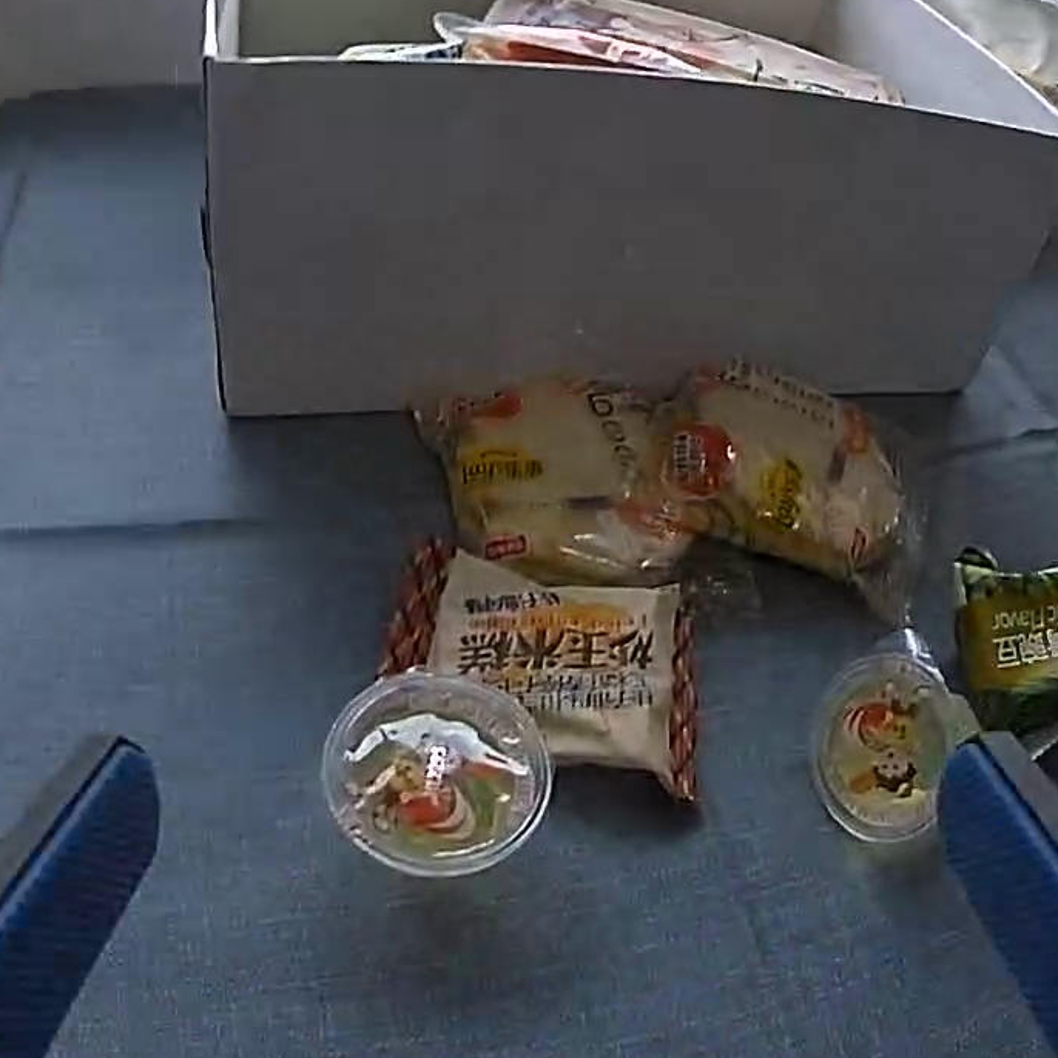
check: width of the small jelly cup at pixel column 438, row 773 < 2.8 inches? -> Yes
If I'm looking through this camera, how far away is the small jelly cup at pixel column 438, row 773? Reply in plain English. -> Roughly 7.5 inches from the viewpoint.
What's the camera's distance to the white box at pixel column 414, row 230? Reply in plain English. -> Close to 10.0 inches.
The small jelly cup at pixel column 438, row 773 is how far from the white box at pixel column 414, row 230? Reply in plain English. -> Roughly 5.7 inches in a straight line.
